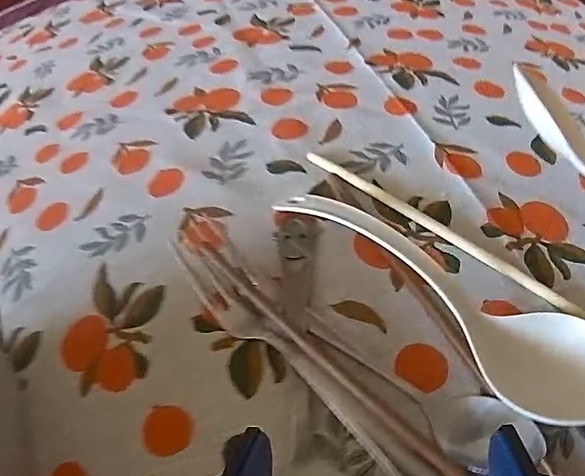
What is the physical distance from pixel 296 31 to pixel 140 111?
0.143m

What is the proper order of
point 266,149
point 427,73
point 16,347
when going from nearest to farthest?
1. point 16,347
2. point 266,149
3. point 427,73

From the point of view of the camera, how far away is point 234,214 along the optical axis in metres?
0.240

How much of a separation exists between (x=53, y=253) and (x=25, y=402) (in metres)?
0.083

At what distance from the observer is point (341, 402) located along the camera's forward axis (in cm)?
17.2

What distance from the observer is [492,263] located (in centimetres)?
20.3

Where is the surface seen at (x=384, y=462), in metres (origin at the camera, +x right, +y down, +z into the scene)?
(0.031, 0.078, 0.155)

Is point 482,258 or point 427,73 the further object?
point 427,73

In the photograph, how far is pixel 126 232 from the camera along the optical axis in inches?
9.46

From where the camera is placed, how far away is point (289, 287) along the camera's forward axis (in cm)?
20.8

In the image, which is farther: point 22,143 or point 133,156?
point 22,143

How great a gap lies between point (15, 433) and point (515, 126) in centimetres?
31.0

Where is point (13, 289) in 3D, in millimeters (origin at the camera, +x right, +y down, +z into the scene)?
(-149, 20, 226)

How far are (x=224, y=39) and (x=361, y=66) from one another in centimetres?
12.0

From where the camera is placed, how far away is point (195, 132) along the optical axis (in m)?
0.289

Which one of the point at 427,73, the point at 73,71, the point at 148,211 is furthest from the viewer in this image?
the point at 73,71

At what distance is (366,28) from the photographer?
0.369 metres

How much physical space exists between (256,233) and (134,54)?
0.793 ft

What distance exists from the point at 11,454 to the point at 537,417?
0.642 ft

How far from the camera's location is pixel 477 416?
16.2 cm

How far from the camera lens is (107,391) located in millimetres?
184

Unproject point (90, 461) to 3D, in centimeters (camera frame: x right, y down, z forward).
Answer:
(-8.3, 8.2, 16.5)

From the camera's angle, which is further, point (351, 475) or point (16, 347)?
point (16, 347)
